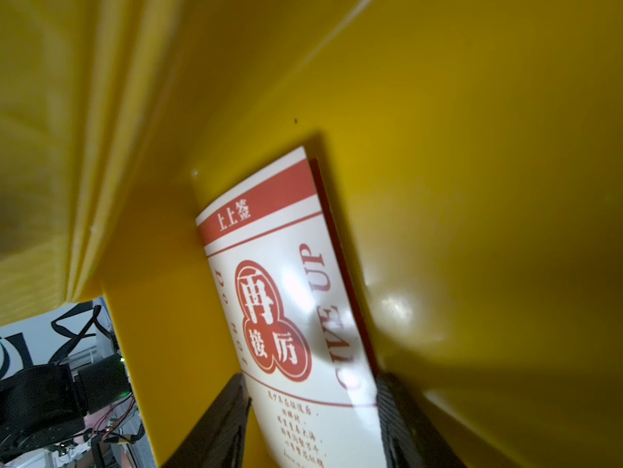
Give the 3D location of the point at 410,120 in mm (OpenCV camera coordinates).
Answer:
(25, -27, 65)

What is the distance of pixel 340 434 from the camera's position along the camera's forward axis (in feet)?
0.349

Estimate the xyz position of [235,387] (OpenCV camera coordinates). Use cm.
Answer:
(-2.4, 4.6, 8.5)

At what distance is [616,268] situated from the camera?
0.051 metres

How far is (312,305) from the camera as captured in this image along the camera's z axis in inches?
4.02

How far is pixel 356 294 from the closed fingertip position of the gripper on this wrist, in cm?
3.4

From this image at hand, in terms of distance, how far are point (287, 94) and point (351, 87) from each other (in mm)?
26

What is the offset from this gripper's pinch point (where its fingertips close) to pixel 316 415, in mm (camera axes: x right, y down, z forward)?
(-1, 22, 18)

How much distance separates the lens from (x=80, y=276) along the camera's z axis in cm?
11.9

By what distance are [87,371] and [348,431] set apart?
0.462 m

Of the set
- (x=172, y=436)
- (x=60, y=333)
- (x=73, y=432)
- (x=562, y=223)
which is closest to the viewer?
(x=562, y=223)

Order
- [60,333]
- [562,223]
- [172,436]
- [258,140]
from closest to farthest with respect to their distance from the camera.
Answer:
[562,223] → [258,140] → [172,436] → [60,333]

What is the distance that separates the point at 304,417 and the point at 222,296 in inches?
2.88

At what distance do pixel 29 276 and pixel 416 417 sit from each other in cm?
14.9

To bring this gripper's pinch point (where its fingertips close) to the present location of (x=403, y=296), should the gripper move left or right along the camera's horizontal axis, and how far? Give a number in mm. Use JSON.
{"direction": "right", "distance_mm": 27}

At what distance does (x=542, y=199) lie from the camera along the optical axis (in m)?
0.055

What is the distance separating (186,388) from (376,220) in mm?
138

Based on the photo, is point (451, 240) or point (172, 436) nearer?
point (451, 240)

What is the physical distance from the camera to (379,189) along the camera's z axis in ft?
0.258

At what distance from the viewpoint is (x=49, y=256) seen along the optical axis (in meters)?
0.098

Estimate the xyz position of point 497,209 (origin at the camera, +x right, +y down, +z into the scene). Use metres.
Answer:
(0.044, -0.005, 0.061)

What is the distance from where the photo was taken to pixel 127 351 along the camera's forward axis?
0.458 feet

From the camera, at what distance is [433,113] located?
0.062 m

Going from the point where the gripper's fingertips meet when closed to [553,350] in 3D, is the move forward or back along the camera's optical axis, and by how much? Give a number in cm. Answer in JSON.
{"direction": "back", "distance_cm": 3.3}

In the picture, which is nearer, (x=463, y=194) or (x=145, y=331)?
(x=463, y=194)

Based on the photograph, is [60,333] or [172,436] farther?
[60,333]

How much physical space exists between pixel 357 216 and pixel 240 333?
0.302 ft
